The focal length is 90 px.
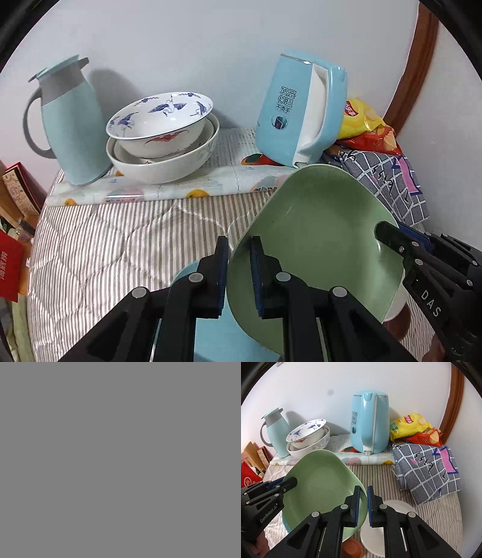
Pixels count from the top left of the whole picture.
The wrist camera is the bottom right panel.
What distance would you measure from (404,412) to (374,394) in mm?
258

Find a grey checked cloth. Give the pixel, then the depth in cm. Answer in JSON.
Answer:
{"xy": [427, 470], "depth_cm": 22.8}

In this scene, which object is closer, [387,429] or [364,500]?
[364,500]

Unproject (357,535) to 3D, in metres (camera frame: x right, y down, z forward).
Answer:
(-0.010, 0.178, 0.166)

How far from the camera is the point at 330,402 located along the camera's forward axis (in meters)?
0.325

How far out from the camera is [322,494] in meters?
0.135

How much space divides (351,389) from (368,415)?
214mm

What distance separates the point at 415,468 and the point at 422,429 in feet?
0.565

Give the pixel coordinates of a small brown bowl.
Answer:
[352, 549]

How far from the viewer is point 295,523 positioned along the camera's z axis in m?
0.100

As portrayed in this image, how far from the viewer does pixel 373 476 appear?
0.909 ft

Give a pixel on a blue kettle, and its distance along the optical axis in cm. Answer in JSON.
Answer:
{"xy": [369, 426], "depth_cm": 19.7}

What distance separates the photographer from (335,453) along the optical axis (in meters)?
0.335

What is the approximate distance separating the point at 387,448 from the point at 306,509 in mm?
319

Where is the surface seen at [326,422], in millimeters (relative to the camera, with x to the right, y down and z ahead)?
(-165, -177, 395)

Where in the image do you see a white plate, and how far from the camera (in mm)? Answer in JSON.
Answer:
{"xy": [376, 529], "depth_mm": 157}

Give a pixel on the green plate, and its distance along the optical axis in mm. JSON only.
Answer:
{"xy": [320, 482], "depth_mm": 143}

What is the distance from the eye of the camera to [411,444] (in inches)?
10.14

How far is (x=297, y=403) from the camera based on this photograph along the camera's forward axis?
29.9 centimetres

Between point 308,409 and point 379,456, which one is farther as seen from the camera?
point 308,409

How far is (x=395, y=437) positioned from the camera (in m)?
0.325

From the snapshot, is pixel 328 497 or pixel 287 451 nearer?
pixel 328 497
